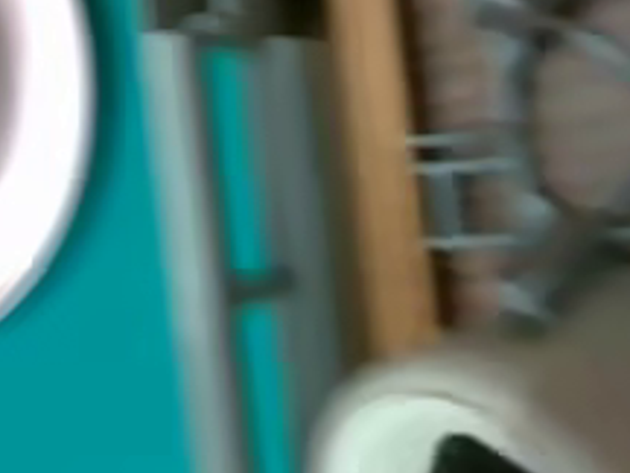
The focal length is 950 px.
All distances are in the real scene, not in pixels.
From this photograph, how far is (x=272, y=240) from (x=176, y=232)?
0.042 metres

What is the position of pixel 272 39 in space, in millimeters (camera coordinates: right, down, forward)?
(-10, -45, 218)

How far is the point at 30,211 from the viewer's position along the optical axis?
308 millimetres

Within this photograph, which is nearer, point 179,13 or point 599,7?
point 179,13

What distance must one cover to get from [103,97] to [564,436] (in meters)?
0.192

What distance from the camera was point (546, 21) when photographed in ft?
0.807

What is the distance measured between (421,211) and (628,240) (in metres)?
0.046

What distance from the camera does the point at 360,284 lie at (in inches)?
9.50

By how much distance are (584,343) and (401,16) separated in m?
0.118

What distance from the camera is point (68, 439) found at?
0.323m

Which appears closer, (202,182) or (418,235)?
(202,182)

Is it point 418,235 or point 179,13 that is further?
point 418,235

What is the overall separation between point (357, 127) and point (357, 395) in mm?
86

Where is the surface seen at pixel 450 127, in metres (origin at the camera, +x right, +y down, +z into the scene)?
(0.034, -0.029, 0.264)

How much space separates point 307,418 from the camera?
225 millimetres

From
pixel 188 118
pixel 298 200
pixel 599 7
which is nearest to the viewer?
pixel 188 118

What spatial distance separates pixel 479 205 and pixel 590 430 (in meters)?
0.107

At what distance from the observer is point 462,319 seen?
269mm

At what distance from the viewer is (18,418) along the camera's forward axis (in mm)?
330

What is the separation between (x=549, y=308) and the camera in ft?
0.586

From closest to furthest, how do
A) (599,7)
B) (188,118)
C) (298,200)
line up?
(188,118) < (298,200) < (599,7)

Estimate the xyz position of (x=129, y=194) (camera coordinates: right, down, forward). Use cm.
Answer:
(-5.9, -1.3, 30.2)

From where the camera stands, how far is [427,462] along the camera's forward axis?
16.8 cm
